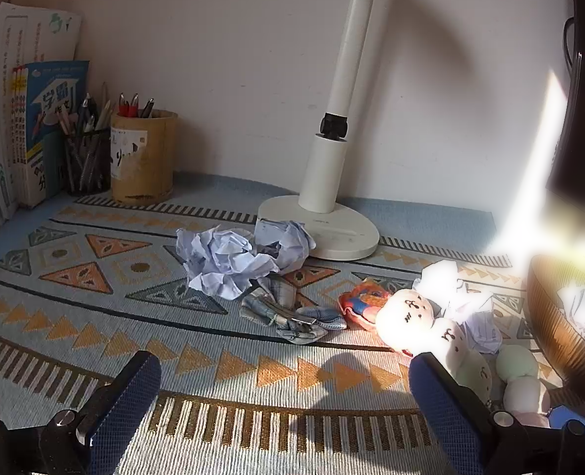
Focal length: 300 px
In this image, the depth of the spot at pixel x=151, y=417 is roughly 13.4 cm.
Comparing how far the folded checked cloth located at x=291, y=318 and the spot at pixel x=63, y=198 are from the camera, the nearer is the folded checked cloth located at x=291, y=318.
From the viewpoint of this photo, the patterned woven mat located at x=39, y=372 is 13.1 cm away.
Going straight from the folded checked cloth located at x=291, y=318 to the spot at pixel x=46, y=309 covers 20.1 cm.
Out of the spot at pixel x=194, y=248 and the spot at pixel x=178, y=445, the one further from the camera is the spot at pixel x=194, y=248.
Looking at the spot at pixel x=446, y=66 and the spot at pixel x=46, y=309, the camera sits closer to the spot at pixel x=46, y=309.
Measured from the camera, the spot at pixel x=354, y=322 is 24.4 cm away.
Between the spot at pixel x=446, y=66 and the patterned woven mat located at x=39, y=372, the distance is 59.4 cm.
